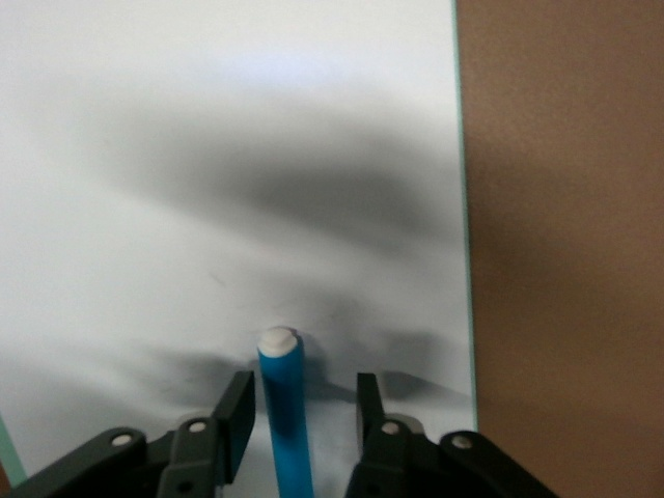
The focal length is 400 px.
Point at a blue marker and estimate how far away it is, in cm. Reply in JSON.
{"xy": [280, 348], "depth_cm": 15.1}
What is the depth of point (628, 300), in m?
0.16
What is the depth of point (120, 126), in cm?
14.4
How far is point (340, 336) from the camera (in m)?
0.16
